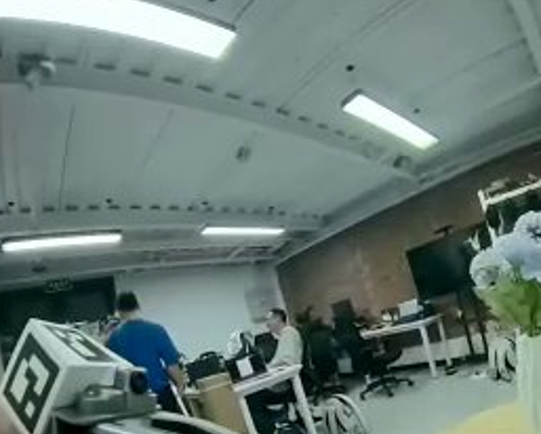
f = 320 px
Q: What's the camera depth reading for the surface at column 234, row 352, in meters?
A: 3.95 metres
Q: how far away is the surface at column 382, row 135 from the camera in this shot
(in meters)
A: 3.57 metres
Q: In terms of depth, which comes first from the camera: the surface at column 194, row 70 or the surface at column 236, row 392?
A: The surface at column 236, row 392
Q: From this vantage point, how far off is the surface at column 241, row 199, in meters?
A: 4.62 metres
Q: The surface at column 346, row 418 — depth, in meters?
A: 2.20 metres
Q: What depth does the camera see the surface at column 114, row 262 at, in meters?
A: 5.01 metres
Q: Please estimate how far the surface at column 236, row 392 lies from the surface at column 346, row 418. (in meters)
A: 0.93 metres
